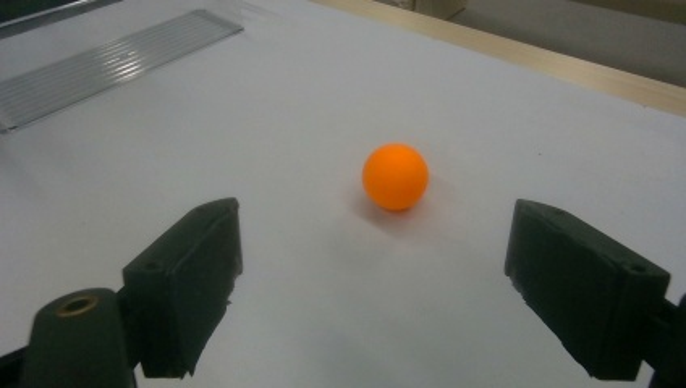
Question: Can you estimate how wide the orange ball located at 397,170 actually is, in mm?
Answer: 38 mm.

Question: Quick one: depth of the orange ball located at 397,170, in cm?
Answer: 20.2 cm.

